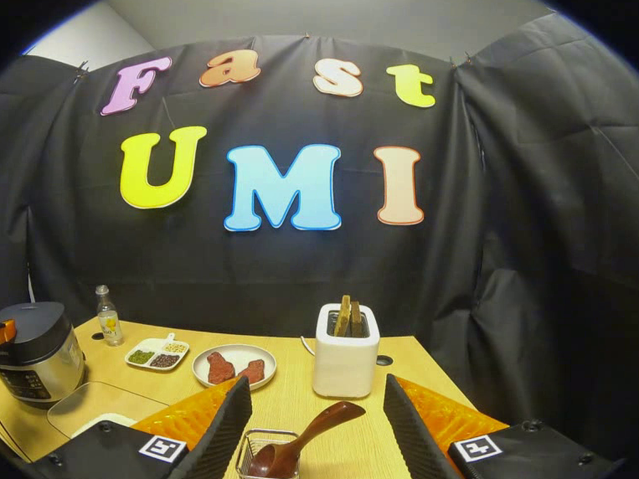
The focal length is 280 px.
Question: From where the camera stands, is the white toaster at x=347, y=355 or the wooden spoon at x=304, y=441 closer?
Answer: the wooden spoon

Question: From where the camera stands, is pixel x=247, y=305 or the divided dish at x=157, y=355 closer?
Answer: the divided dish at x=157, y=355

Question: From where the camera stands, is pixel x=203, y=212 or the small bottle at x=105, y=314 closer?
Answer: the small bottle at x=105, y=314

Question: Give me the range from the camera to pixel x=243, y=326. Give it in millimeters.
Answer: ~806 millimeters

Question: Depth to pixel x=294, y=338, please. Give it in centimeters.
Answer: ~74.8 centimeters

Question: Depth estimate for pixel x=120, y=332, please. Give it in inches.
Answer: ~23.1 inches

